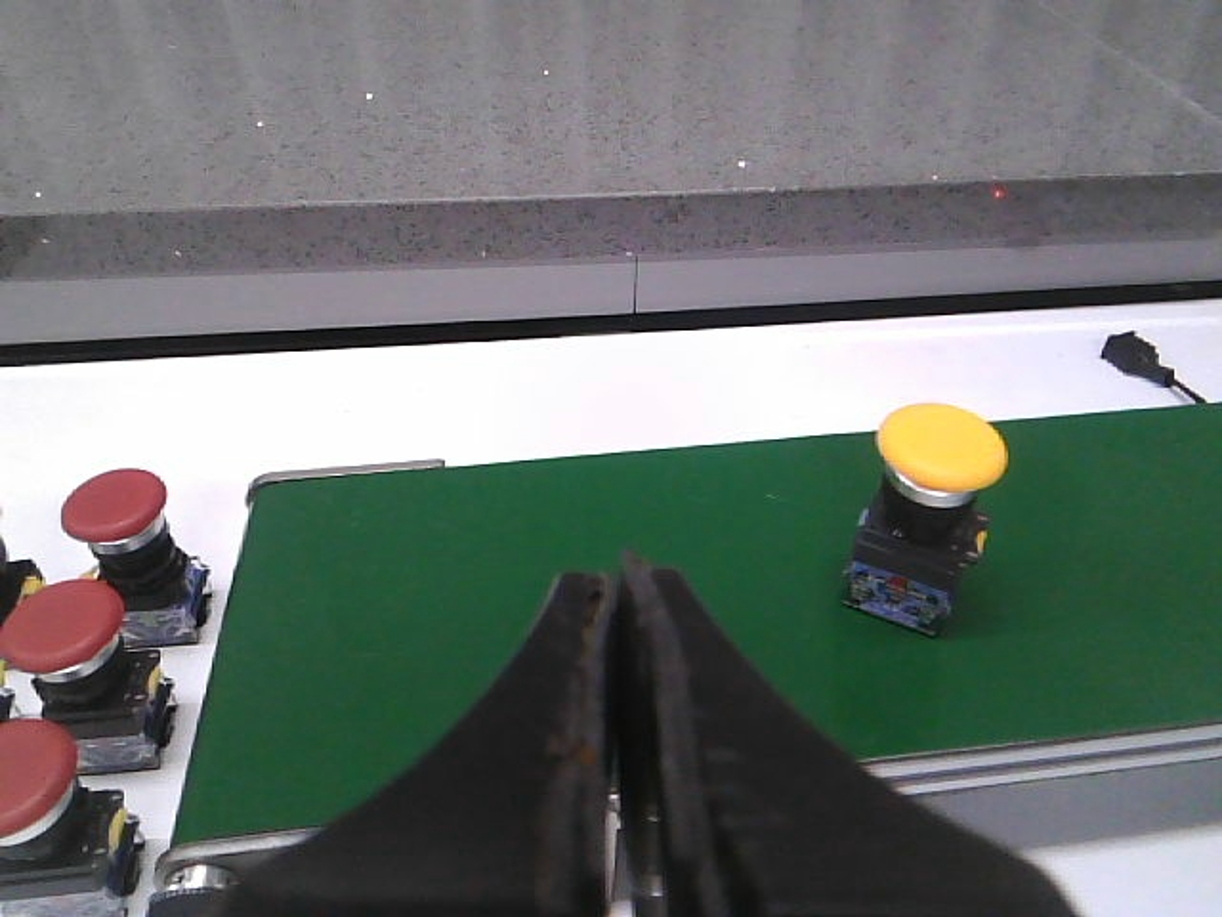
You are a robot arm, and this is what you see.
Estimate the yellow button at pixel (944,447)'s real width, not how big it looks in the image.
3.8 centimeters
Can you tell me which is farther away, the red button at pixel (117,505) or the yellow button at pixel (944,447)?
the red button
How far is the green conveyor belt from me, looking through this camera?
34.0 centimeters
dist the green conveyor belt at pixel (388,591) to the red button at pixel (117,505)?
11.6 centimeters
